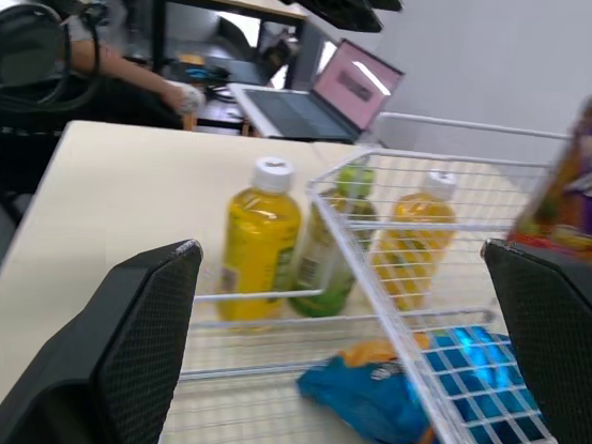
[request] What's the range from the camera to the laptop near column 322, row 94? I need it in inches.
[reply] The depth is 50.7 in.
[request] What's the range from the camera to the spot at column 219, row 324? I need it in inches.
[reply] The depth is 15.7 in.
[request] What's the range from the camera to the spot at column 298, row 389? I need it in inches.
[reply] The depth is 14.4 in.
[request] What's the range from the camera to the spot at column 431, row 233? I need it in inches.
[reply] The depth is 14.8 in.
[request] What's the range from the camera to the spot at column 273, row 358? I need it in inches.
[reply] The depth is 15.2 in.
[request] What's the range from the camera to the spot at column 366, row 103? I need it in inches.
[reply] The depth is 45.5 in.
